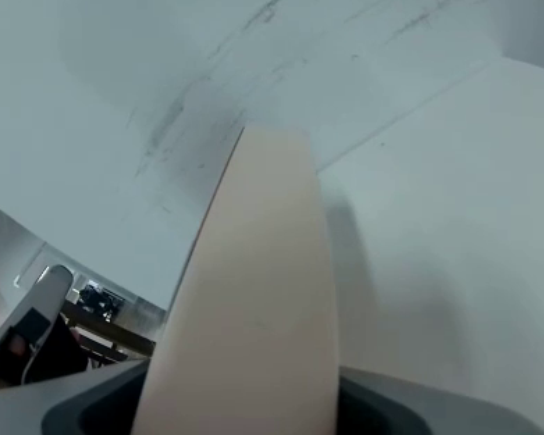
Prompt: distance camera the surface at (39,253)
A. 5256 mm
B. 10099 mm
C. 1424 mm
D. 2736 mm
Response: D

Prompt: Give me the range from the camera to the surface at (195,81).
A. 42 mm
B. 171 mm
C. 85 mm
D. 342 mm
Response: D

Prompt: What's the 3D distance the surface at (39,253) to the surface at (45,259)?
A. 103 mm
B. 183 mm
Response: B

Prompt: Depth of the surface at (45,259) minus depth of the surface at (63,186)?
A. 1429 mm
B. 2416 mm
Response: B

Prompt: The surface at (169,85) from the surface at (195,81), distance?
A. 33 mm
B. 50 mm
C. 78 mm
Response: B

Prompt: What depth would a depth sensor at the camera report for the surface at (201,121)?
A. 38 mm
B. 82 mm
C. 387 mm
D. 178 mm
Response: C

